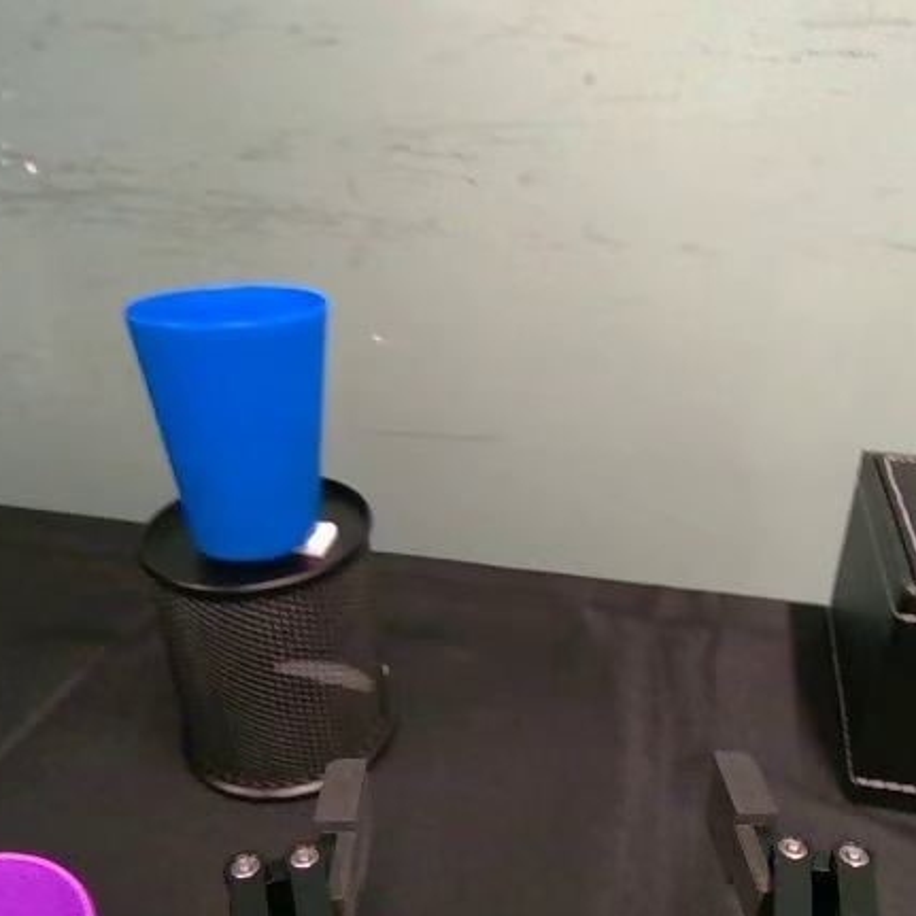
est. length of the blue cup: 3.7 in
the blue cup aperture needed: 1.9 in
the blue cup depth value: 9.3 in
